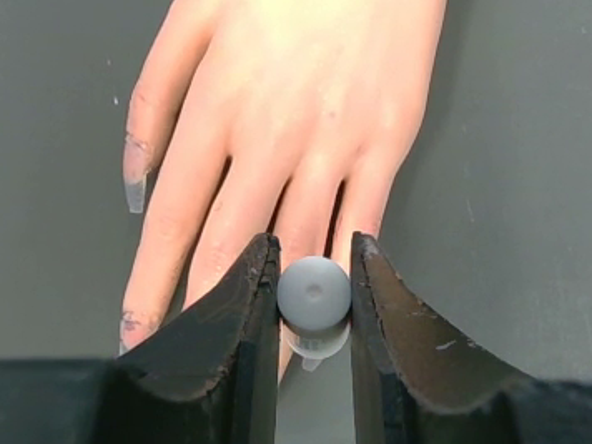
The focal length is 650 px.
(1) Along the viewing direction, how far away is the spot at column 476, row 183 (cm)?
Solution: It's about 21.2 centimeters away.
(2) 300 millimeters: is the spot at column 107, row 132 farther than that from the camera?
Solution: No.
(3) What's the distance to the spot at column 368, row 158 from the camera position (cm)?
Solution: 19.5 centimeters from the camera.
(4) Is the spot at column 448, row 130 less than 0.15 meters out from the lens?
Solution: No.
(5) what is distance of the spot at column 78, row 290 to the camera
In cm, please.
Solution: It's roughly 23.0 centimeters from the lens.
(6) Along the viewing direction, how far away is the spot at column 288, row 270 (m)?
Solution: 0.128 meters, roughly.
